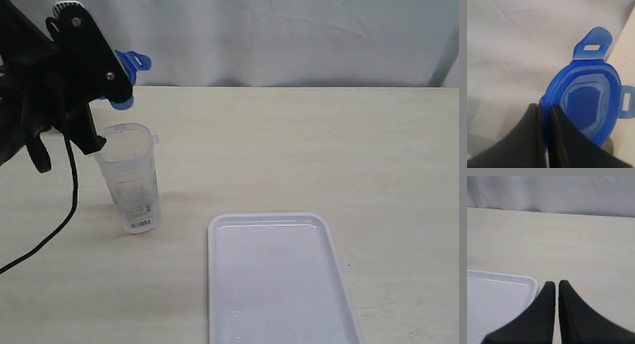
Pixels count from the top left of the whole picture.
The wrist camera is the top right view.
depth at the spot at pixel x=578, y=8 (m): 0.479
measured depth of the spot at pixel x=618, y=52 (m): 0.521
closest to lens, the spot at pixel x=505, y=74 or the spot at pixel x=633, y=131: spot at pixel x=633, y=131
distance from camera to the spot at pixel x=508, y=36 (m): 0.456
